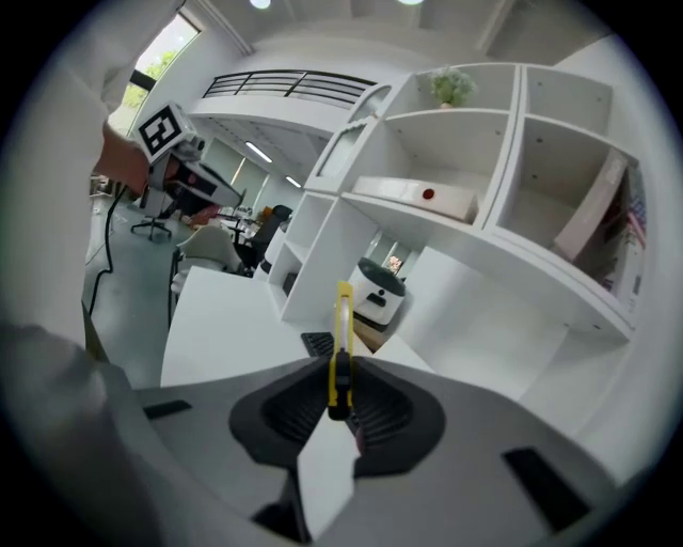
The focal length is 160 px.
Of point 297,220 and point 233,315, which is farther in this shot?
point 297,220

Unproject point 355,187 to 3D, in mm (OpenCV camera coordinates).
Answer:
(39, -250, 428)

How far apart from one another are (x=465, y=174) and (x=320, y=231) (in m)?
0.54

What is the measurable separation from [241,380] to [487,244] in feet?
1.04

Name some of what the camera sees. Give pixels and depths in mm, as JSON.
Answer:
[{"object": "yellow utility knife", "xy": [339, 347], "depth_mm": 113}]

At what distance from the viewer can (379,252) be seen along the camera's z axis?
6.18 metres

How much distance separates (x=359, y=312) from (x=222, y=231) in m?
1.30

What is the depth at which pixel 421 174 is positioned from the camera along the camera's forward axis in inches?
21.43

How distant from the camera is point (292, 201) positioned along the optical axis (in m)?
5.83

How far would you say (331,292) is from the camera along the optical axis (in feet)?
2.19

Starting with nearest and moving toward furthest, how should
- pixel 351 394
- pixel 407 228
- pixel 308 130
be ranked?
pixel 351 394
pixel 407 228
pixel 308 130

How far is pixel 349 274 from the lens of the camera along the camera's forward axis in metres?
0.68

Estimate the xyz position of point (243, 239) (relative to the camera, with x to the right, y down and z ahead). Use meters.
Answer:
(-1.455, -0.516, 2.138)

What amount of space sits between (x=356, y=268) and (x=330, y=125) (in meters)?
1.99

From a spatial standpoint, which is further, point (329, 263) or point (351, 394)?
point (329, 263)

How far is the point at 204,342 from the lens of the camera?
12.93 inches

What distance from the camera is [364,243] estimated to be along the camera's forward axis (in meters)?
0.64

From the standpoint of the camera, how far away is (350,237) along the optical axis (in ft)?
1.92
